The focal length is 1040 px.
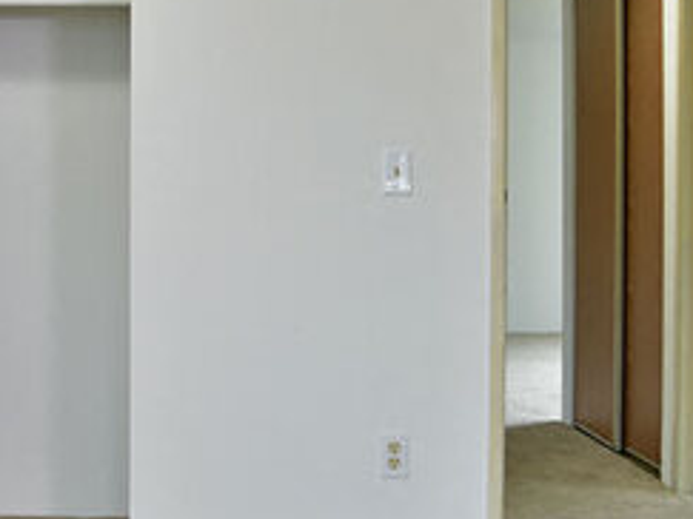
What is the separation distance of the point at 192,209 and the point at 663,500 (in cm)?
192

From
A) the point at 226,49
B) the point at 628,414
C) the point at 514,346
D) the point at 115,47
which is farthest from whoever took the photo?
the point at 514,346

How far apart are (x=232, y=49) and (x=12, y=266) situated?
40.7 inches

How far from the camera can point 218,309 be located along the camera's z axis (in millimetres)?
2490

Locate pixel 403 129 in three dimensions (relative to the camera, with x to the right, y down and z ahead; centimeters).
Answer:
(13, -31, 250)

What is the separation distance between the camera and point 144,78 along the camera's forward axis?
2.45m

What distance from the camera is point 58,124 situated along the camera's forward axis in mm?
2963

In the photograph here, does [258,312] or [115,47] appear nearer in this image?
[258,312]

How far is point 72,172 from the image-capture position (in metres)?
2.98

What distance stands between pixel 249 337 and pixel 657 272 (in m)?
1.97

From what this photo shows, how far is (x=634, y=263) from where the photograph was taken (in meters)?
4.14

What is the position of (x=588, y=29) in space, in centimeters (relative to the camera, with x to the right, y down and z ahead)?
(105, -101, 459)

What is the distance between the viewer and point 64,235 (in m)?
3.00

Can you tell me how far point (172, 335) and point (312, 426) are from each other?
402 millimetres

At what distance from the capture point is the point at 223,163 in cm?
247

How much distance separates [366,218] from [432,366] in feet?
1.28

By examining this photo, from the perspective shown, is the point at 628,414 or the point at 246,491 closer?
the point at 246,491

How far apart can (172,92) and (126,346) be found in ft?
3.01

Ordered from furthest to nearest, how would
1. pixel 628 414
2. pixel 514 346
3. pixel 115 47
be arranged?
pixel 514 346 → pixel 628 414 → pixel 115 47

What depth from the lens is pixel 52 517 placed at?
9.91 feet

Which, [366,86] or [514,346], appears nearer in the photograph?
[366,86]

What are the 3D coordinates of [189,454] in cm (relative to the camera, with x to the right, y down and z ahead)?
(-38, 47, 250)

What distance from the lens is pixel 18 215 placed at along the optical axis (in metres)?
2.98
